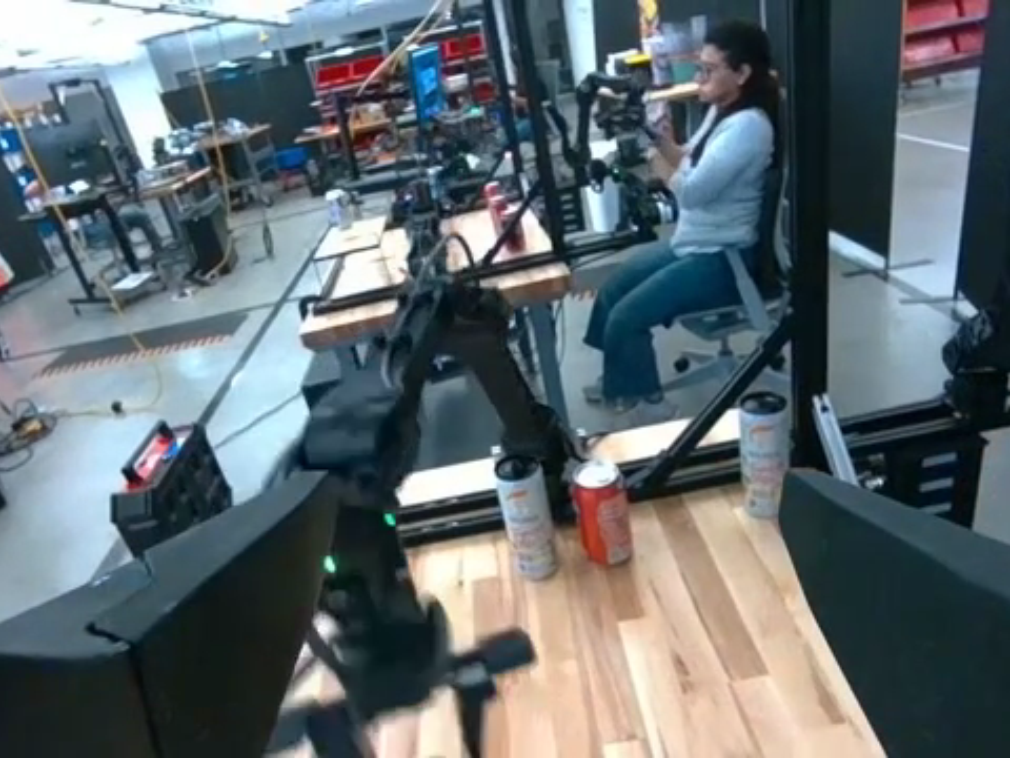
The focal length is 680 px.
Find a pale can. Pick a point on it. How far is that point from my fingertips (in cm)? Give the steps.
Where the fingertips would meet: at (564, 504), depth ≈ 11.0 cm
Pale can: at (522, 491), depth ≈ 79.8 cm
Forward = object depth - fingertip depth = 79.8 - 11.0 = 68.8 cm
Right of the fingertips ≈ 1.6 cm
Down from the fingertips ≈ 10.5 cm
Total distance = sqrt(forward^2 + right^2 + down^2) = sqrt(68.8^2 + 1.6^2 + 10.5^2) = 69.6 cm
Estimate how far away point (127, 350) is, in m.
4.719
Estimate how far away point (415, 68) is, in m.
3.106
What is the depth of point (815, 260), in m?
0.802
